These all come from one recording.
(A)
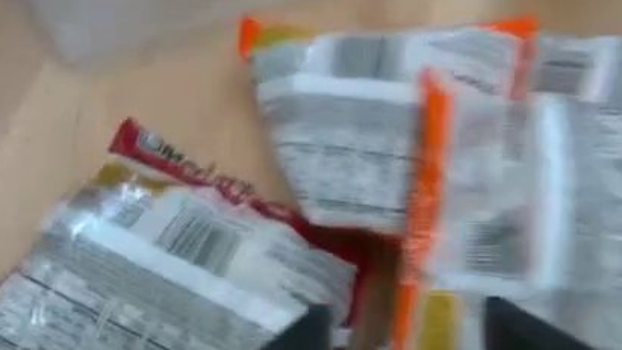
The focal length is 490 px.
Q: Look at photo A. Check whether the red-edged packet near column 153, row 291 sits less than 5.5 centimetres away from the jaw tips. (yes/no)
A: No
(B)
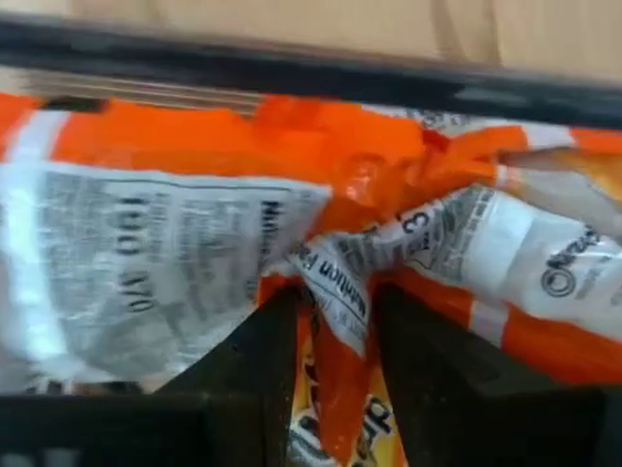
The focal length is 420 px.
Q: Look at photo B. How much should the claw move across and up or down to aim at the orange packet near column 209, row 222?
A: 2.9 centimetres left, 2.8 centimetres up
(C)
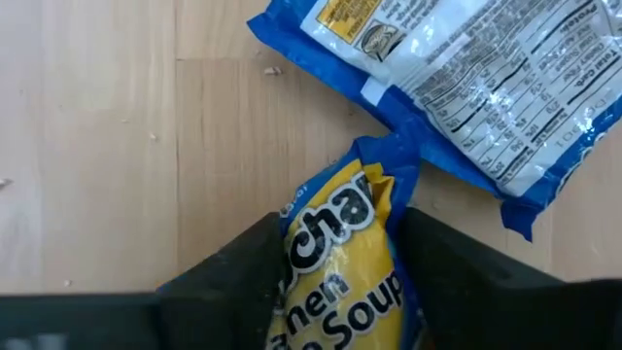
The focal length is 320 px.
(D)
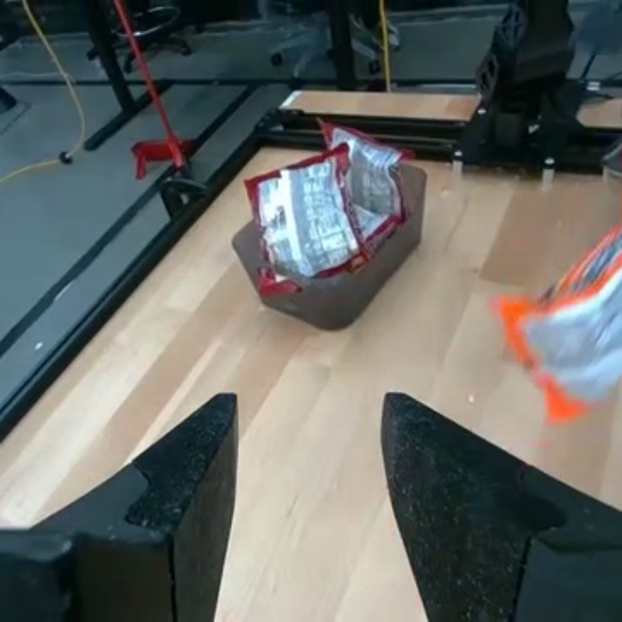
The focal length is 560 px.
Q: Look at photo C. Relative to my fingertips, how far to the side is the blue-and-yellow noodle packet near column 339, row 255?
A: 0.2 centimetres left
